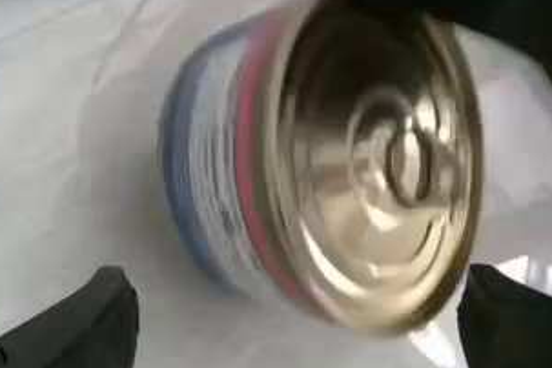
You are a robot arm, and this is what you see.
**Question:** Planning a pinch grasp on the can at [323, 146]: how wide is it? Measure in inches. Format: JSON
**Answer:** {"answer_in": 3.3}

